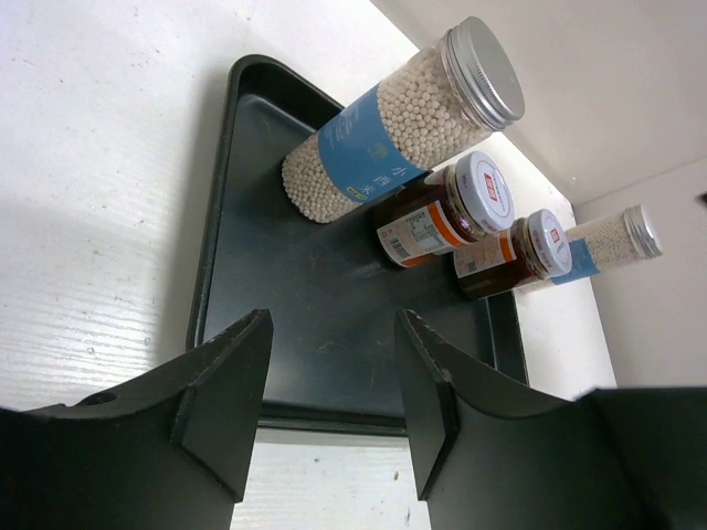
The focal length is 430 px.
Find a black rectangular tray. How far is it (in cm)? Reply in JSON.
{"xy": [333, 292], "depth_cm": 30.0}
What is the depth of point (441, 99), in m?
0.218
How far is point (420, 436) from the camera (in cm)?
10.7
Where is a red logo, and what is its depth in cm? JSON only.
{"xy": [489, 179], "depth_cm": 31.2}
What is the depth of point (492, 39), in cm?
23.0
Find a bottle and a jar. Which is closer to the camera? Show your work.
Bottle: pixel (531, 253), depth ≈ 36.9 cm
Jar: pixel (455, 94), depth ≈ 21.3 cm
Compare the depths: 21.3 < 36.9
Answer: jar
